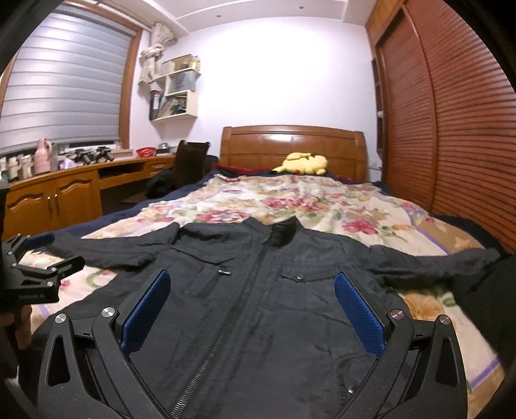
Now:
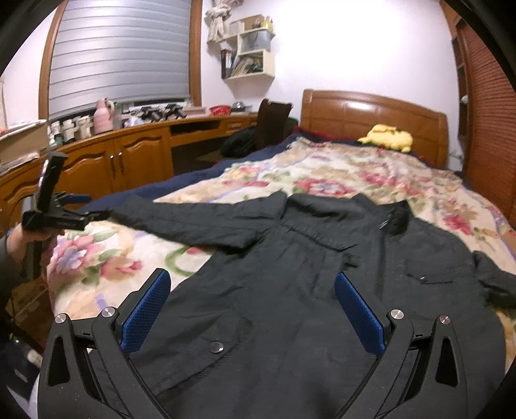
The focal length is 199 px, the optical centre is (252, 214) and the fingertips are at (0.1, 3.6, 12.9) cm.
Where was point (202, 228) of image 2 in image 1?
[112, 255]
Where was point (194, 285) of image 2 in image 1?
[101, 292]
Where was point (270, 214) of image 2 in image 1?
[162, 241]
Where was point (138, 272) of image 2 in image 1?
[67, 287]
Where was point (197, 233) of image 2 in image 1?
[109, 258]
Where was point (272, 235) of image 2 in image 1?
[162, 255]
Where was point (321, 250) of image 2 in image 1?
[199, 264]
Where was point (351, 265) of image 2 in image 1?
[225, 273]
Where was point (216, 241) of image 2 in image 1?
[121, 263]
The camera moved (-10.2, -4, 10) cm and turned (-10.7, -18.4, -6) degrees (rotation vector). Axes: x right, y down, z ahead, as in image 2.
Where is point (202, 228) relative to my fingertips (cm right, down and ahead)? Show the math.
Same point in image 1: (112, 255)
Lens distortion: too large to triangulate
Depth by eye ≈ 37.9 cm
Right of the camera ≈ -9.8 cm
Down from the camera ≈ 2.9 cm
From the fingertips = (right, down, depth) - fingertips = (-9.8, 2.9, 37.9) - (0.1, 3.6, 12.9) = (-9.9, -0.7, 25.0) cm
Between the fingers? no
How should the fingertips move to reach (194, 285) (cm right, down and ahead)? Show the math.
Same point in image 1: (101, 292)
Lens distortion: too large to triangulate
Depth by eye ≈ 24.9 cm
Right of the camera ≈ -7.8 cm
Down from the camera ≈ 9.6 cm
From the fingertips = (right, down, depth) - fingertips = (-7.8, 9.6, 24.9) - (0.1, 3.6, 12.9) = (-7.9, 6.0, 12.0) cm
Between the fingers? no
